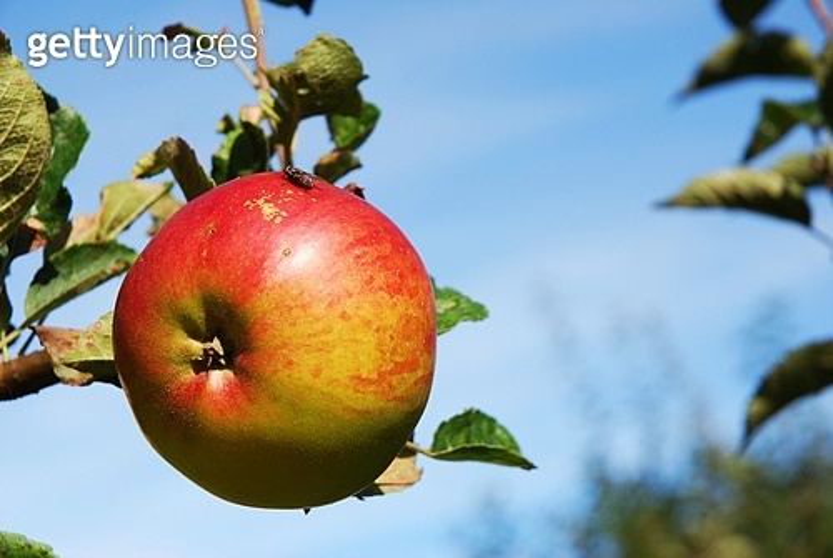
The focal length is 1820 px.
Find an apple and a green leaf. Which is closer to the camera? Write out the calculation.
Apple: pixel (277, 340), depth ≈ 38.7 cm
Green leaf: pixel (747, 194), depth ≈ 82.7 cm
Comparison: 38.7 < 82.7
Closer: apple
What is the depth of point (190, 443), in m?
0.39
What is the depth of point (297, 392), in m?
0.39
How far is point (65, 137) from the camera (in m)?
0.45
